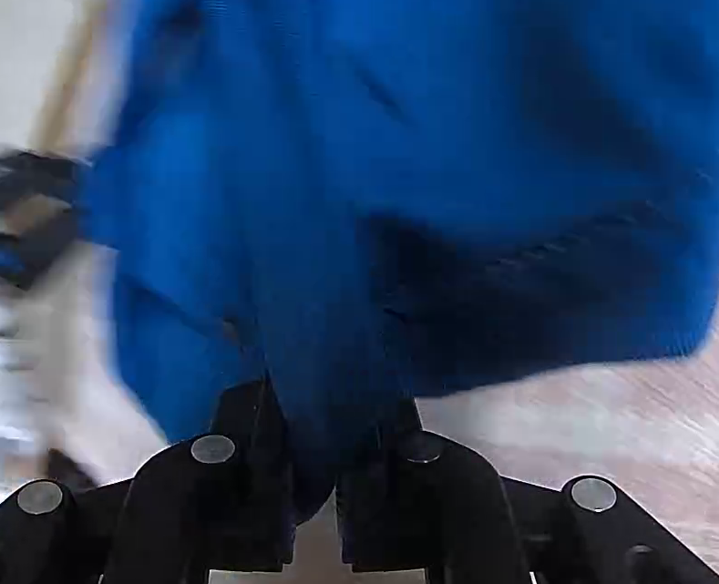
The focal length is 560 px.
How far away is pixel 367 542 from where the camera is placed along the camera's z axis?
0.075 meters

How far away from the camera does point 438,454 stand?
8.2cm

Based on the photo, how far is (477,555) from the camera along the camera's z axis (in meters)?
0.063

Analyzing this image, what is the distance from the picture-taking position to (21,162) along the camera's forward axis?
0.272 m

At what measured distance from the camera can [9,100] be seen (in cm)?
201.5

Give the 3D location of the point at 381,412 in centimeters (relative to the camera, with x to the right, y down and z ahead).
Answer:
(0.4, 2.1, 9.6)

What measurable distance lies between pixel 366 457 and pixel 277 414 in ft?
0.058

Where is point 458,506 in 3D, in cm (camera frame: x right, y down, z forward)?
(1.4, 3.0, 7.2)

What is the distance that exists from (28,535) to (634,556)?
78 mm

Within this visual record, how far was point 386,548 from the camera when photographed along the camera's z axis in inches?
2.93

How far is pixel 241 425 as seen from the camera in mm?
89

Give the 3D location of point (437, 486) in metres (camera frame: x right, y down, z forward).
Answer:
(0.011, 0.028, 0.076)

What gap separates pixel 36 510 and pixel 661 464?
12.2cm

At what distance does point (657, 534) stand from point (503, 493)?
0.075 ft

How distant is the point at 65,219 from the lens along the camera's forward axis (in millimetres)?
307

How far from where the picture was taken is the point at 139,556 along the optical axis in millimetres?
60
